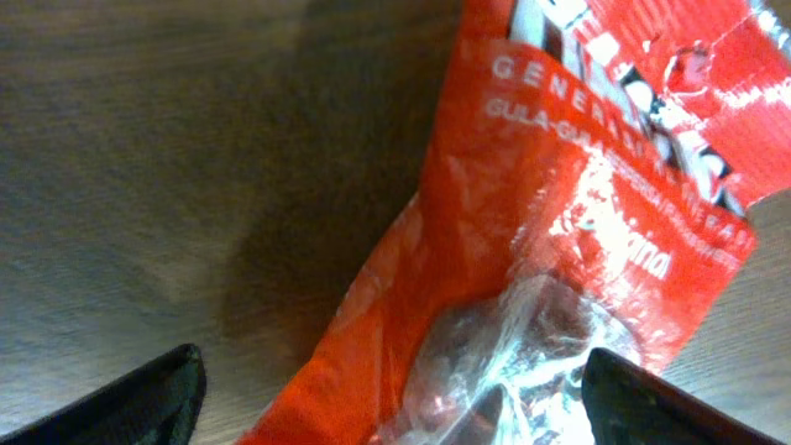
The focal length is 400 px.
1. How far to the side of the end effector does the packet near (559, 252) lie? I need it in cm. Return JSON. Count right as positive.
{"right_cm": 3.7}
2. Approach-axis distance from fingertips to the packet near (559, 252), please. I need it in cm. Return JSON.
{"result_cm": 0.6}
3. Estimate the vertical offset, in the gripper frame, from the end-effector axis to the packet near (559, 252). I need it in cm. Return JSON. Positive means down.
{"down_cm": -2.8}
